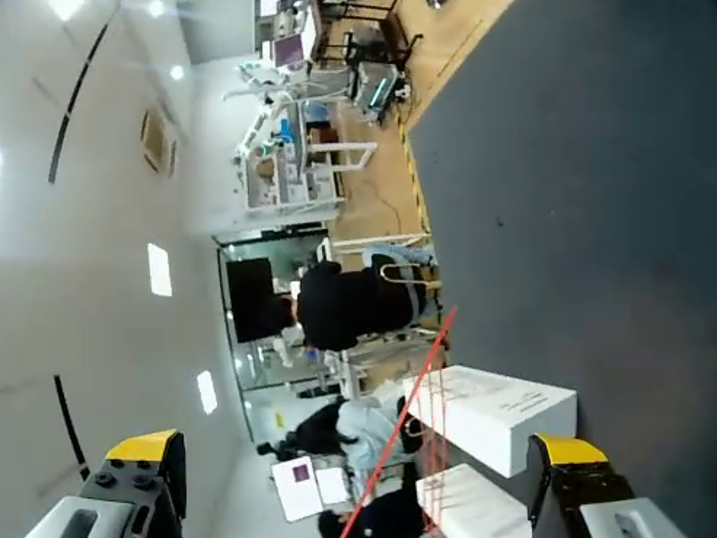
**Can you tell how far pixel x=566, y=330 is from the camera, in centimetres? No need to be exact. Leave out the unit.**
28

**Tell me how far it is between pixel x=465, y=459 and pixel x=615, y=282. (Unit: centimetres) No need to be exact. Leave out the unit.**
47

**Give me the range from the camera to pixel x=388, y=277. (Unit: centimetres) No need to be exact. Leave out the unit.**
156

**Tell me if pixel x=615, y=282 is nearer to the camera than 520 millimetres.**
Yes

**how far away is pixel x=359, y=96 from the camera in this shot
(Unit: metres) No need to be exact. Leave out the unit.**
2.27

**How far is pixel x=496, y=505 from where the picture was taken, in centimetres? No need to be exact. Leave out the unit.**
34

